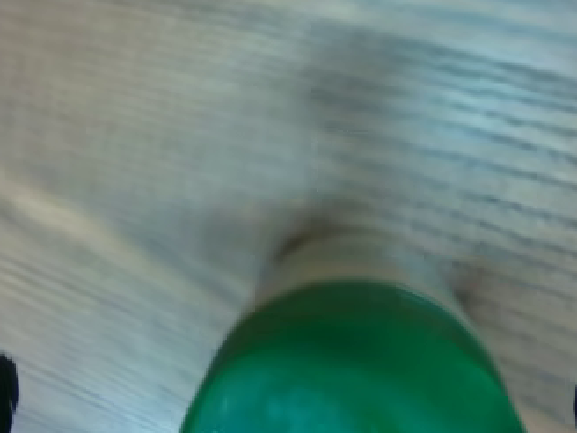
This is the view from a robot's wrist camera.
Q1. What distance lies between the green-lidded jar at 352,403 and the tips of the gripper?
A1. Roughly 0.4 inches.

